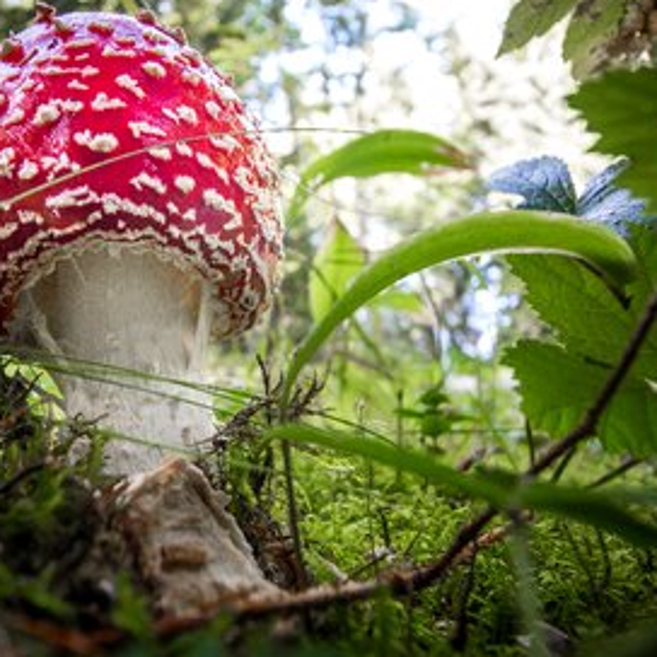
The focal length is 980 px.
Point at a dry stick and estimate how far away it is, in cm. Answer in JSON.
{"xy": [474, 530], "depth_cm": 19.6}
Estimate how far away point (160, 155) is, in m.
0.256
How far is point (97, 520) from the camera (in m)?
0.189
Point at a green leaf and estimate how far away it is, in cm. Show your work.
Pixel: (467, 245)
Opposite edges: (295, 349), (609, 230)
Span in pixels = √((609 − 295)² + (349 − 230)²) = 336 px
Actual span ≈ 7.0 cm
Distance from the camera = focal length × actual span ÷ span in pixels = 980 × 7.0 ÷ 336 = 20.4 cm
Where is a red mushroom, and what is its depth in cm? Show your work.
Pixel: (105, 213)
Opposite edges: (42, 6), (177, 450)
Span in pixels = √((177 − 42)² + (450 − 6)²) = 464 px
Actual span ≈ 12.6 cm
Distance from the camera = focal length × actual span ÷ span in pixels = 980 × 12.6 ÷ 464 = 26.6 cm
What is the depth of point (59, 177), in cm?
25.1
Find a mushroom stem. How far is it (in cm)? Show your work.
Pixel: (126, 351)
Opposite edges: (83, 252), (172, 452)
Span in pixels = √((172 − 83)² + (452 − 252)²) = 219 px
Actual span ≈ 6.2 cm
Distance from the camera = focal length × actual span ÷ span in pixels = 980 × 6.2 ÷ 219 = 27.7 cm
